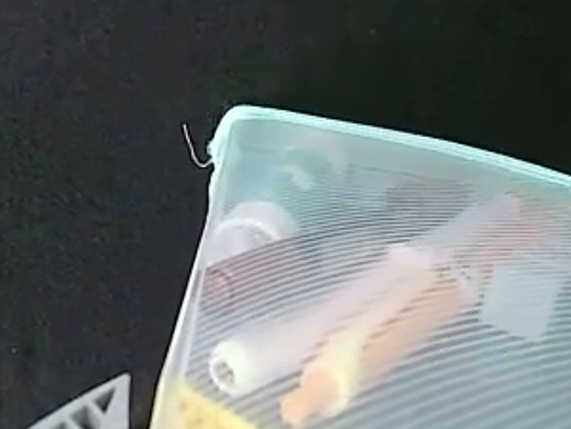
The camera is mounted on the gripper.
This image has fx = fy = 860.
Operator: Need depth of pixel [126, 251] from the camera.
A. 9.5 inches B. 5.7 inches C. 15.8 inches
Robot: A
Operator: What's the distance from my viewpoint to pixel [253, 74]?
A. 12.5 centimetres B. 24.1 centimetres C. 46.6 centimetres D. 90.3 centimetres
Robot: B
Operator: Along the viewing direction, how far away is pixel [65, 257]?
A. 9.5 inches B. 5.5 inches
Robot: A
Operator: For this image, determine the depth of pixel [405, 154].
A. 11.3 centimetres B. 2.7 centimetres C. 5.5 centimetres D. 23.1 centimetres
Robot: D
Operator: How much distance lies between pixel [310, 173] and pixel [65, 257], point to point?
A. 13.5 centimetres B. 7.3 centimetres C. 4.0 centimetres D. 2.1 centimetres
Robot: B
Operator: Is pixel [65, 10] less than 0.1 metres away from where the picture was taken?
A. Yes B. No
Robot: B
